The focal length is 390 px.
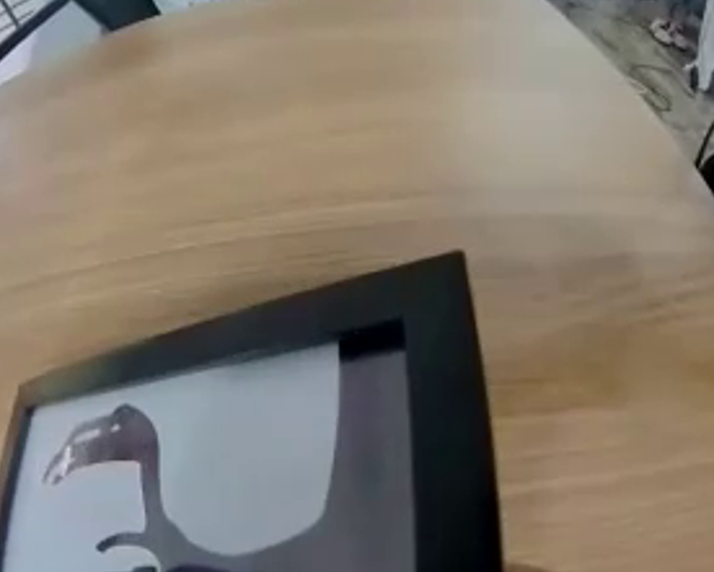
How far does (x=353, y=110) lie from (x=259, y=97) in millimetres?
77

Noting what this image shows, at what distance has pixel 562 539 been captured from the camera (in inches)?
4.27

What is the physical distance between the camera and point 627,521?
0.11 metres

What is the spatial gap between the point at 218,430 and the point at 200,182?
0.17 metres

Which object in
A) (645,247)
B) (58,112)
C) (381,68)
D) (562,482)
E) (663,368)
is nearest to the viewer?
(562,482)

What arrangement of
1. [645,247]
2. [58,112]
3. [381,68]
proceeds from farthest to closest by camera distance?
[58,112], [381,68], [645,247]

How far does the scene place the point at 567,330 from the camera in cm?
15.6

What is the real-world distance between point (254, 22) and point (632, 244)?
415mm

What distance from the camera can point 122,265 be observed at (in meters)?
0.20

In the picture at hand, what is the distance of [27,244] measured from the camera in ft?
0.73

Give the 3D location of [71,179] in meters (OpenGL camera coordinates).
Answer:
(-0.213, 0.091, -0.258)

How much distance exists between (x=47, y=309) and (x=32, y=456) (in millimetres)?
102

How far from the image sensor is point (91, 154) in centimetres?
27.5

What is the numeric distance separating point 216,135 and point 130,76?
0.21 metres

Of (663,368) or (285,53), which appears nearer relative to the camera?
(663,368)

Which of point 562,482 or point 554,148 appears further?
point 554,148

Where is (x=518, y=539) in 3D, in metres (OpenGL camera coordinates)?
(0.057, -0.083, -0.110)

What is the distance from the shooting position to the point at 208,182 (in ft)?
0.75

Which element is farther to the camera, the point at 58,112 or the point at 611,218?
the point at 58,112

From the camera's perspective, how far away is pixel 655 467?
0.394 feet

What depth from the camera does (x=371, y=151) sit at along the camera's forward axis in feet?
0.76

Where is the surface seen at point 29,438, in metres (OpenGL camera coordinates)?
(-0.136, -0.057, -0.120)
